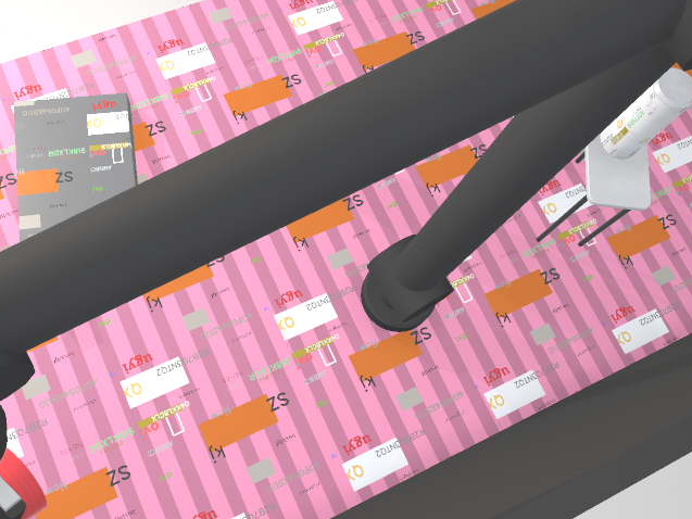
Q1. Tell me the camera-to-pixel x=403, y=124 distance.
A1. About 15.6 inches

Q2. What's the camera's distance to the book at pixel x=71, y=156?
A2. About 38.1 inches

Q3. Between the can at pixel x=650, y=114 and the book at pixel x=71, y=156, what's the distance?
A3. About 30.2 inches

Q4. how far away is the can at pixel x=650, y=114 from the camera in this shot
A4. About 31.4 inches

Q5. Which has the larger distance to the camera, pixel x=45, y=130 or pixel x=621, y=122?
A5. Pixel x=45, y=130

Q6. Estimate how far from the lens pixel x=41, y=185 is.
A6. About 37.3 inches

